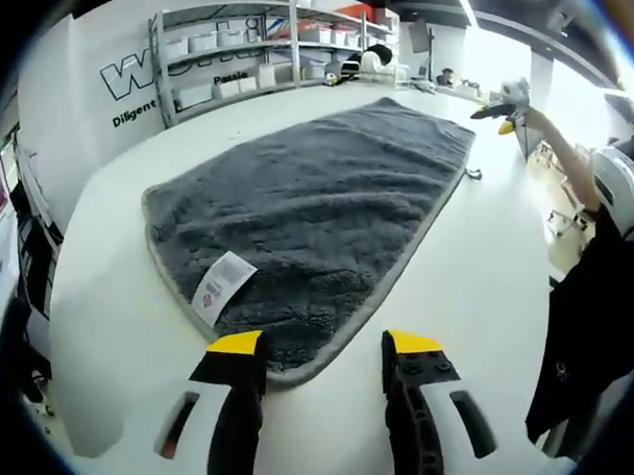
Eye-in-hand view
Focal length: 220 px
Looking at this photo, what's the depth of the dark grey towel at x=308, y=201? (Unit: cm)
roughly 21.0 centimetres

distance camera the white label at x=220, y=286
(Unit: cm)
roughly 14.2 centimetres

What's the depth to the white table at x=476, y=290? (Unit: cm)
roughly 13.4 centimetres

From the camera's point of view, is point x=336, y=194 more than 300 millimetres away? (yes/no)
no

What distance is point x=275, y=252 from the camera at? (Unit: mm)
roughly 165 millimetres

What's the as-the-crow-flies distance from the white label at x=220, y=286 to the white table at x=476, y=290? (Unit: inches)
roughly 7.5 inches

